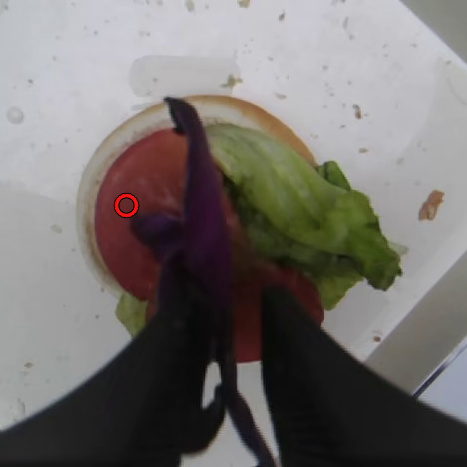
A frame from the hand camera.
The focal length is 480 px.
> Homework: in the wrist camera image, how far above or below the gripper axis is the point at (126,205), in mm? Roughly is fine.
up 17
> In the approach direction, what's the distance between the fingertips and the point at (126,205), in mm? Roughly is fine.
39
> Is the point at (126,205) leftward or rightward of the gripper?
left
